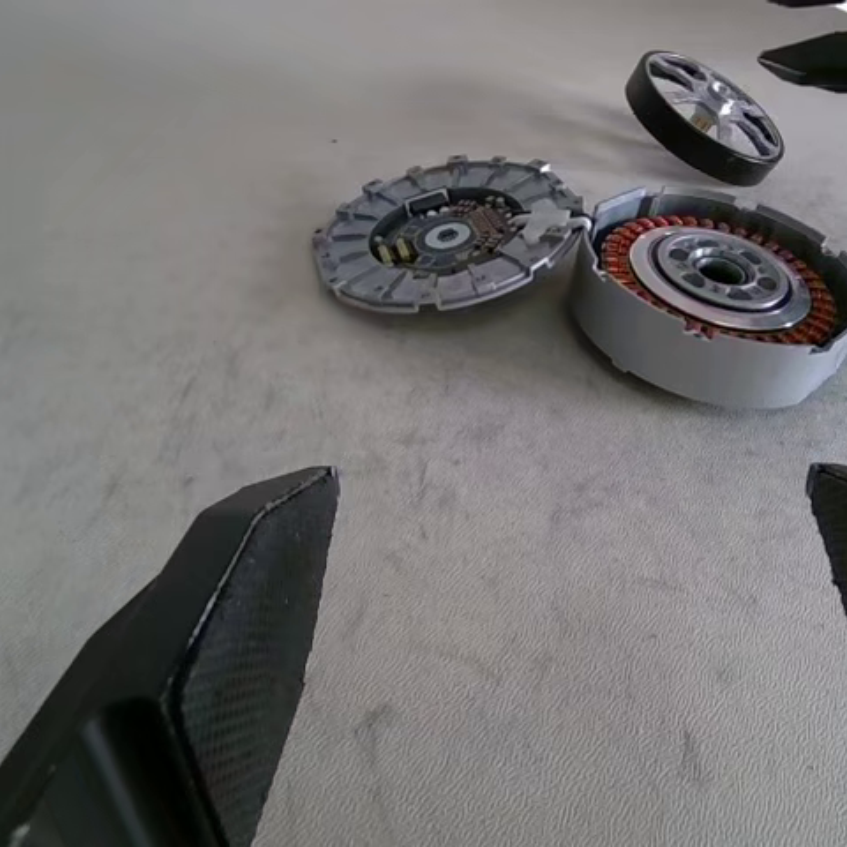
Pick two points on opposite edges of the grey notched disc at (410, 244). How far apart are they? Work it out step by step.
Actual span ≈ 9.0 cm
Opposite edges: (318, 270), (578, 199)
Apparent span = √((578 - 318)² + (270 - 199)²) = 270 px
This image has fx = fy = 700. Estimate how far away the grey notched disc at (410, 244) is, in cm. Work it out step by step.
Depth = focal length · actual span / apparent span = 700 · 9.0 / 270 = 23.3 cm
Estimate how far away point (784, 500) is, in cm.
18.4
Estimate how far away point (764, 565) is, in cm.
16.7
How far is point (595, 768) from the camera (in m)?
0.13
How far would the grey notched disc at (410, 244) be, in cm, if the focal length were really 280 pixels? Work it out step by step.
Depth = focal length · actual span / apparent span = 280 · 9.0 / 270 = 9.3 cm
